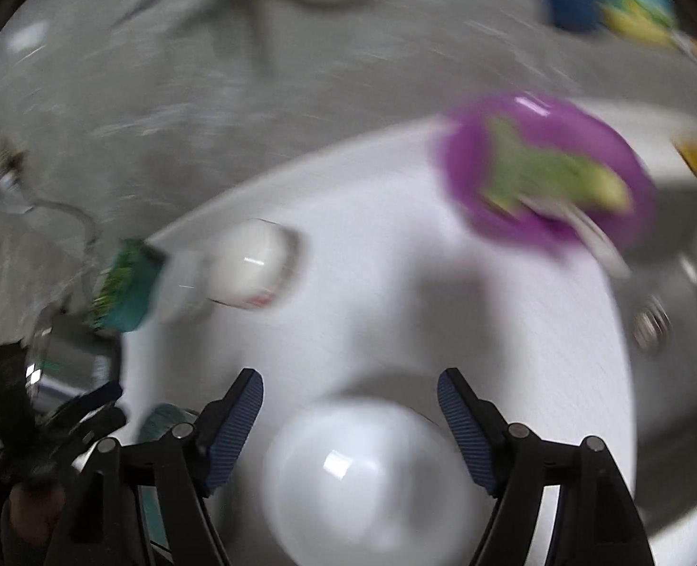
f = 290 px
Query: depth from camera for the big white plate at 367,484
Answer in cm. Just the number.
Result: 21.1
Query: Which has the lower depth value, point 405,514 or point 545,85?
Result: point 405,514
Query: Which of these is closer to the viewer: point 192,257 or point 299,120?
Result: point 299,120
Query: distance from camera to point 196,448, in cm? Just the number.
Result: 6.4
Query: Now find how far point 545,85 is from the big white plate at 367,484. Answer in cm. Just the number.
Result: 45.6
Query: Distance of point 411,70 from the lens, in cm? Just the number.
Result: 24.0
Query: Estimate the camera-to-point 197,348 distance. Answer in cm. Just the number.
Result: 37.5
